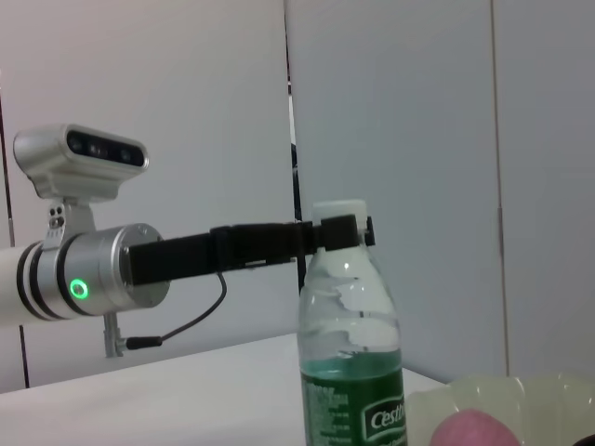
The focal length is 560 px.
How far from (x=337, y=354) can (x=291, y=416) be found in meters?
0.305

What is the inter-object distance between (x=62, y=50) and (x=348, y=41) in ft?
1.213

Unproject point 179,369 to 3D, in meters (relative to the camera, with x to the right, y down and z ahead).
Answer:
(-0.164, 0.193, 0.752)

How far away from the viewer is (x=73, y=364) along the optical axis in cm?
75.6

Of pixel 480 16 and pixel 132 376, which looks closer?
pixel 480 16

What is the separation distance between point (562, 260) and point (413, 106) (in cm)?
24.8

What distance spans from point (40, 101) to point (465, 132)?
1.717 ft

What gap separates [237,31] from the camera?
84.0 centimetres

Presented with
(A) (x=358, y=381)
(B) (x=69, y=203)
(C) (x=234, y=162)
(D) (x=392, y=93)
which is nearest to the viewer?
(A) (x=358, y=381)

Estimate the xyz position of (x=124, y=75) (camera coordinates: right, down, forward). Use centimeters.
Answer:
(-24.3, -20.2, 76.9)

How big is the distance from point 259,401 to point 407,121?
363 mm

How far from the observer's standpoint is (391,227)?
708mm

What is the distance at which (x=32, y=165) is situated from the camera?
0.358m

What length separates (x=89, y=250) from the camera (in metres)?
0.345

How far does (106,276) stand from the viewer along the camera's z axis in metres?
0.332

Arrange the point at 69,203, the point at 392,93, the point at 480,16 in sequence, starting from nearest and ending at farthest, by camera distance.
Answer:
1. the point at 69,203
2. the point at 480,16
3. the point at 392,93

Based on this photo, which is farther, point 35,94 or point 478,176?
point 35,94

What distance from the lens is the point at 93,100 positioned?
75.1 cm

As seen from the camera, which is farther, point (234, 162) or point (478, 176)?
point (234, 162)

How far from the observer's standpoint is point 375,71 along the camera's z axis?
2.318 feet

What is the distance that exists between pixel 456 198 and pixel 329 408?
364mm

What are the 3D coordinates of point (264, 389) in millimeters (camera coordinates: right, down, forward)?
(-46, 193, 659)

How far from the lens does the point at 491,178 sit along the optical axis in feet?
1.849
